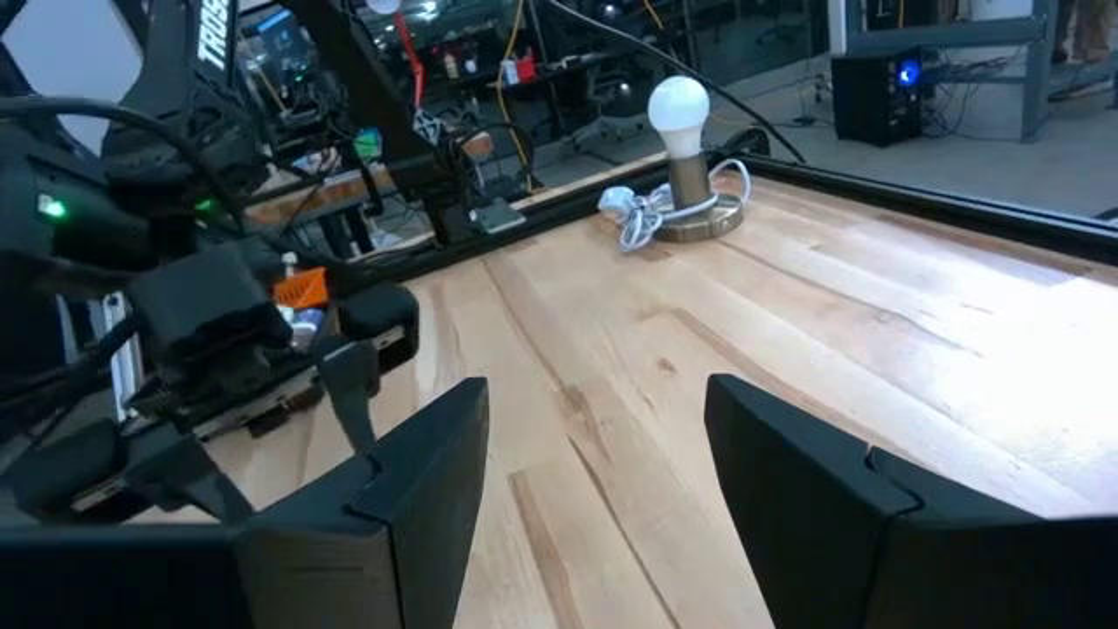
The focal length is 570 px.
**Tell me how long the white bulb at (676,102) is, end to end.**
8.0cm

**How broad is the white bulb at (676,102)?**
5.6cm

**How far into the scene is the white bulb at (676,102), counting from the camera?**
57.5cm

